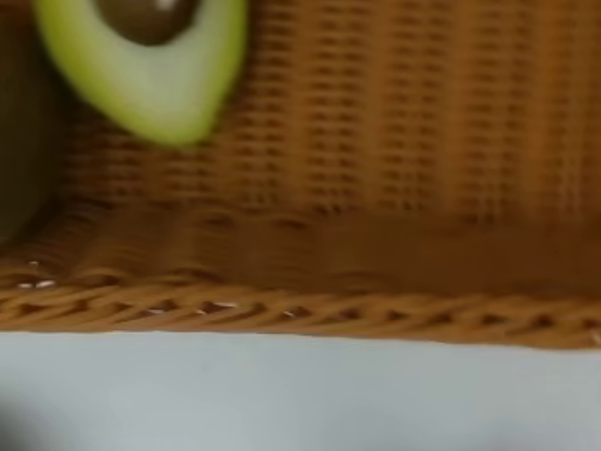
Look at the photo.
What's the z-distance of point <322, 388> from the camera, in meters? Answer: Point <322, 388> sits about 0.364 m away.
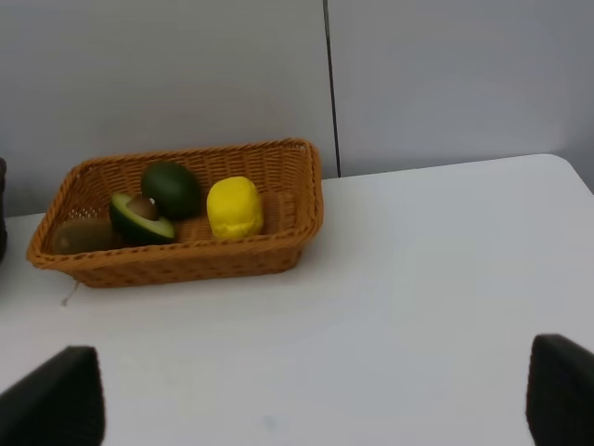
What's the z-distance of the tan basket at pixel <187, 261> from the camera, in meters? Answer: The tan basket at pixel <187, 261> sits about 0.548 m away.
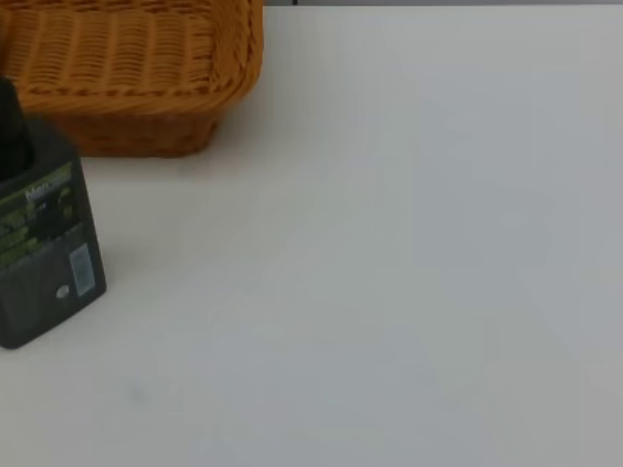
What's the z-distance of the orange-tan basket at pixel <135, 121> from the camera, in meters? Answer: The orange-tan basket at pixel <135, 121> sits about 0.512 m away.
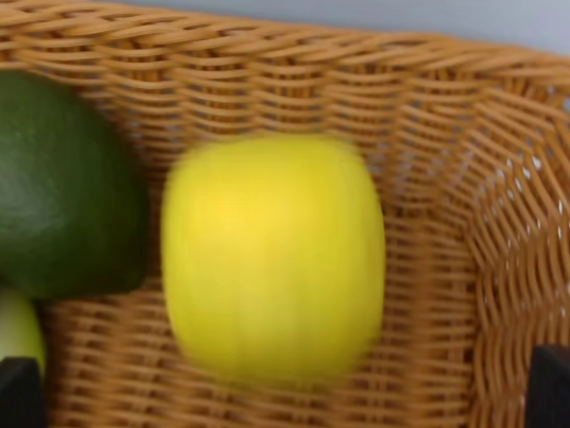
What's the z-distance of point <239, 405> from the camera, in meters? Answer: Point <239, 405> sits about 0.230 m away.
